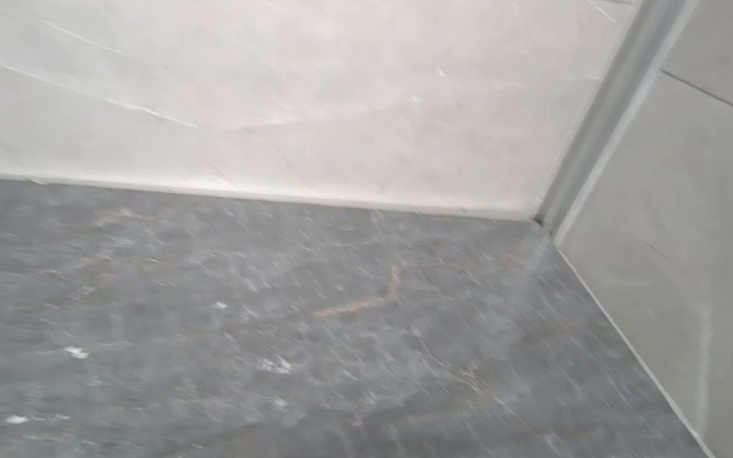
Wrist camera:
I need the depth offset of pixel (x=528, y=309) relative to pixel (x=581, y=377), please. Around 55mm deeper.
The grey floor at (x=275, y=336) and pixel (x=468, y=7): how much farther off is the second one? My estimate is 114mm.
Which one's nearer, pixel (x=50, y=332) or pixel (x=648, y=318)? Should be pixel (x=50, y=332).
